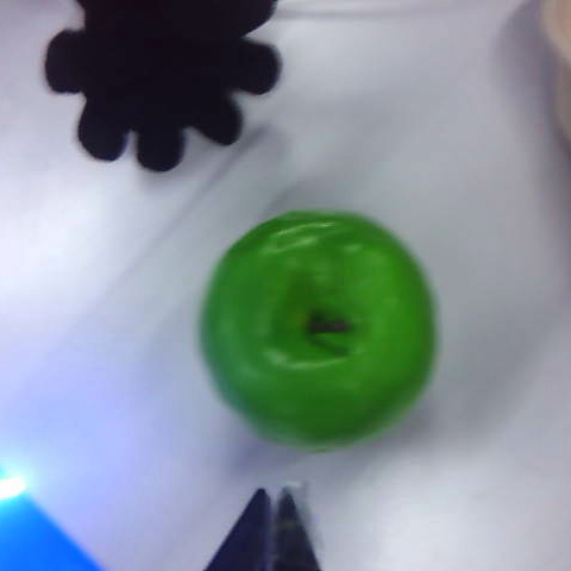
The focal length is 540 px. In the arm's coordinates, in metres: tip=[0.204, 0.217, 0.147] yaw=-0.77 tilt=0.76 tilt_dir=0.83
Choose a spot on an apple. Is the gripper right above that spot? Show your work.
Apple: pixel (318, 327)
Where the gripper would land: (301, 454)
Error right in the picture ≈ 0.005 m
Error up in the picture ≈ 0.038 m
Picture right, in the arm's axes = (cos(yaw), sin(yaw)) = (cos(-0.77), sin(-0.77)) = (0.718, -0.696)
Picture up, in the arm's axes = (-sin(yaw), cos(yaw)) = (0.696, 0.718)
Move = error right * picture right + error up * picture up = 0.005 * (0.718, -0.696) + 0.038 * (0.696, 0.718) = (0.030, 0.024) m
Target = tip + move = (0.204, 0.217) + (0.030, 0.024) = (0.234, 0.241) m
Distance to move = sqrt(0.030^2 + 0.024^2) = 0.038 m
Lined up (within 0.02 m)? 0.038 >= 0.02, so no
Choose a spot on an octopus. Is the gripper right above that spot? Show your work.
Octopus: pixel (161, 77)
Where the gripper would land: (301, 454)
Error right in the picture ≈ -0.060 m
Error up in the picture ≈ 0.140 m
Picture right, in the arm's axes = (cos(yaw), sin(yaw)) = (cos(-0.77), sin(-0.77)) = (0.718, -0.696)
Picture up, in the arm's axes = (-sin(yaw), cos(yaw)) = (0.696, 0.718)
Move = error right * picture right + error up * picture up = -0.060 * (0.718, -0.696) + 0.140 * (0.696, 0.718) = (0.054, 0.142) m
Target = tip + move = (0.204, 0.217) + (0.054, 0.142) = (0.258, 0.359) m
Distance to move = sqrt(0.054^2 + 0.142^2) = 0.152 m
Lined up (within 0.02 m)? 0.152 >= 0.02, so no
